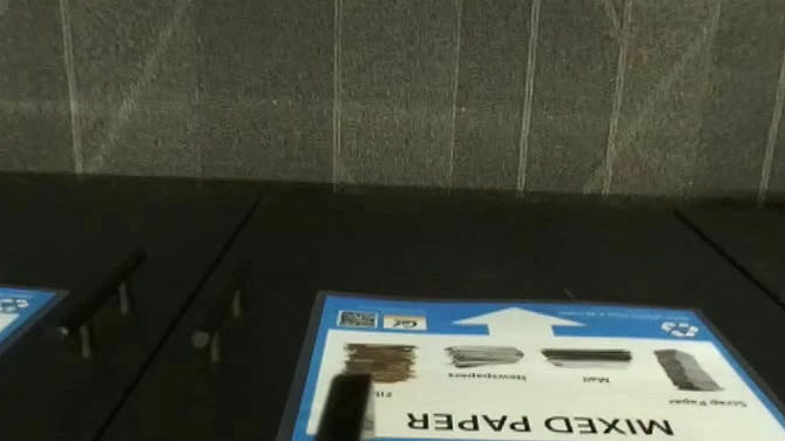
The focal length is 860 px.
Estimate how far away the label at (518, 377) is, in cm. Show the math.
Actual size ≈ 28.1 cm
Edge pixels: (306, 370), (759, 386)
Apparent size = √((759 - 306)² + (386 - 370)²) = 453 px
Distance = focal length × actual size / apparent size = 860 × 28.1 / 453 = 53.3 cm
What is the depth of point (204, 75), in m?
1.02
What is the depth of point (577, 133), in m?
1.07
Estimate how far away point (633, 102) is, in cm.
105.7
